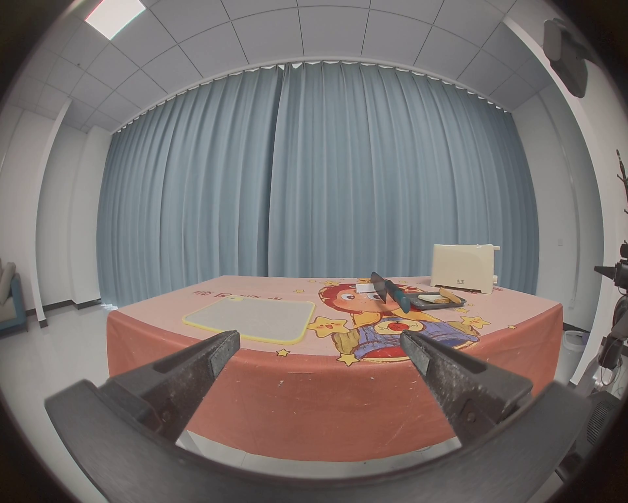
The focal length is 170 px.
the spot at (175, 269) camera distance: 1.37 m
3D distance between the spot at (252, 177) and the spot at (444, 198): 1.63 m
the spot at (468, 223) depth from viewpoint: 1.21 m
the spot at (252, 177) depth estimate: 1.27 m
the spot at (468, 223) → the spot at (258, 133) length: 2.04 m
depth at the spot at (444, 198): 1.22 m
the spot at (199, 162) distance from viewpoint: 1.31 m
